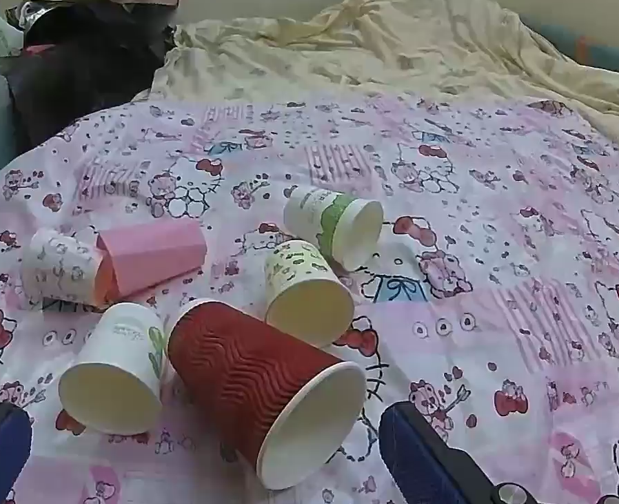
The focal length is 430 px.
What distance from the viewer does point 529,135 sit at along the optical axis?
2.319 ft

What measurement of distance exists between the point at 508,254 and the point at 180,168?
443 millimetres

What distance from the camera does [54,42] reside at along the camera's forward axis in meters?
0.927

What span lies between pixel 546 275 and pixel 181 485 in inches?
15.06

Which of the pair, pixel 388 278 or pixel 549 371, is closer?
pixel 549 371

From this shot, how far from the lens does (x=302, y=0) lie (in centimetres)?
143.4

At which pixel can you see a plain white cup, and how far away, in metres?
[118,369], 0.229 metres

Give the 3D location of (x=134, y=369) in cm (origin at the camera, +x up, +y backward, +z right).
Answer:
(-7.2, -23.7, -10.6)

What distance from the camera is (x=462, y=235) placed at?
1.464 ft

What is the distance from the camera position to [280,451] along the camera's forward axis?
22.8cm

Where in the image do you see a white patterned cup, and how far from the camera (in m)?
[60,265], 0.327 m

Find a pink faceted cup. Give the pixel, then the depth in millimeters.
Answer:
(153, 255), 370 millimeters

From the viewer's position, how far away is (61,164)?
1.753 feet

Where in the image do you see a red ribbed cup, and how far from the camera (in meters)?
[256,386], 0.218 meters

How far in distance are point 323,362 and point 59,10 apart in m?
1.217

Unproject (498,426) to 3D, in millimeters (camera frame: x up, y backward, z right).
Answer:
(-119, -269, 144)

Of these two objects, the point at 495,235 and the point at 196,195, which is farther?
the point at 196,195

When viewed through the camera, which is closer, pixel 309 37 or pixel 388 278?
pixel 388 278

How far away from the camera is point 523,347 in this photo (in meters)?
0.320

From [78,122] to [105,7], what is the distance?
2.148ft

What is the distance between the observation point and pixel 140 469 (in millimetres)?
238
